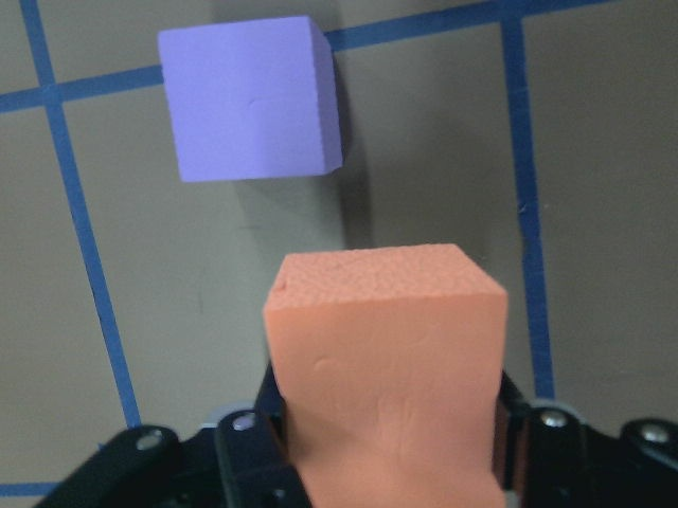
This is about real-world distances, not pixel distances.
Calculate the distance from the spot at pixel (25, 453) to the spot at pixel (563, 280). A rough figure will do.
about 14in
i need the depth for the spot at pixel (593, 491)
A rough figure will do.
about 3in
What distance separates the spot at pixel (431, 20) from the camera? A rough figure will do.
about 9in
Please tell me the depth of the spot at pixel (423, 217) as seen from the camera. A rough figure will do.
about 10in
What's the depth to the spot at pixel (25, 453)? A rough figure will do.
about 13in
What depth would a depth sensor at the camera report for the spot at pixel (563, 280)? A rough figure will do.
about 10in
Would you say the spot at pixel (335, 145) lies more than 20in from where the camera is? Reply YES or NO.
NO
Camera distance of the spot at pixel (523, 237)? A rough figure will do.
about 10in
